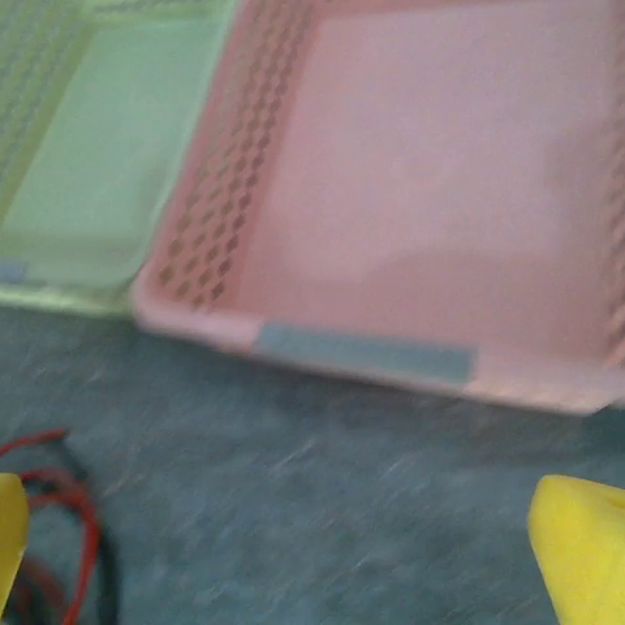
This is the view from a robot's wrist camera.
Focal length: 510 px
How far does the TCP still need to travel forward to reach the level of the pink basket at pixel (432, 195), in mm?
In the pointing direction, the distance still to close between the jaws and the pink basket at pixel (432, 195) is 223 millimeters.
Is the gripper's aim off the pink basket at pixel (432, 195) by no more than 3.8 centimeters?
no
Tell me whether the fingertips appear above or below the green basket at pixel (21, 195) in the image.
In the image, the fingertips are below the green basket at pixel (21, 195).
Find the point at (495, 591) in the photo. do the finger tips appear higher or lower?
The finger tips are higher in the photo.
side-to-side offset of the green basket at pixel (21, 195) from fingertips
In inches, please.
Laterally, the green basket at pixel (21, 195) lies away from the gripper tips by 7.9 inches left.
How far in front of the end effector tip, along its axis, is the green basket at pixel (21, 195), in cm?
The green basket at pixel (21, 195) lies ahead of the gripper tips, along the gripper axis, by 32.4 centimeters.
